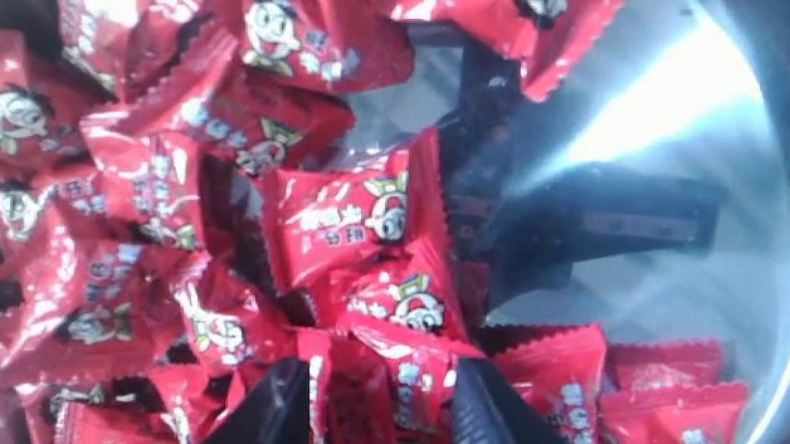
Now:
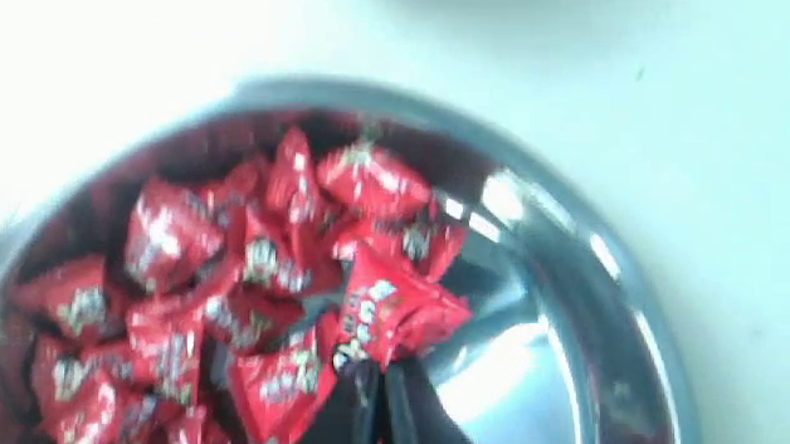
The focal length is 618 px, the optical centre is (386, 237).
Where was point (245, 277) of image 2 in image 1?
[249, 61]
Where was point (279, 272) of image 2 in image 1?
[302, 53]
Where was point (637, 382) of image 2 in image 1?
out of view
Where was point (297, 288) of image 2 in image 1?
[336, 79]
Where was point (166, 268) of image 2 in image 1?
[120, 50]
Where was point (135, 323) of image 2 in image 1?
[96, 138]
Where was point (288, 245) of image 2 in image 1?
[315, 6]
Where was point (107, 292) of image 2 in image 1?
[40, 91]
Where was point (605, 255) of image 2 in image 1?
out of view
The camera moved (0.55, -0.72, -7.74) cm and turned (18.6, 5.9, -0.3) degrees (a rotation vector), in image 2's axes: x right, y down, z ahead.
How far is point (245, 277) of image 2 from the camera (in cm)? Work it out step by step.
Match in image 1: (249, 61)
Lens distortion: small
With the camera's turn undone = (249, 61) rotated by (-18.6, -5.9, 0.3) degrees = (187, 264)
Shift in x = 187 − 245 = -58 px
Pixels from centre = 187 − 386 = -199 px
Depth = (focal length × move right − pixels from centre × move ahead) ÷ shift = (618 × 0.55 − (-199) × (-7.74)) ÷ (-58) = (339.9 − 1540.26) ÷ (-58) = -1200.36 ÷ (-58) = 20.7 cm
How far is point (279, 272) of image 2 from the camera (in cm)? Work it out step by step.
Match in image 1: (302, 53)
Lens distortion: small
With the camera's turn undone = (302, 53) rotated by (-18.6, -5.9, 0.3) degrees = (241, 257)
Shift in x = 241 − 279 = -38 px
Pixels from centre = 241 − 386 = -145 px
Depth = (focal length × move right − pixels from centre × move ahead) ÷ shift = (618 × 0.55 − (-145) × (-7.74)) ÷ (-38) = (339.9 − 1122.3) ÷ (-38) = -782.4 ÷ (-38) = 20.6 cm
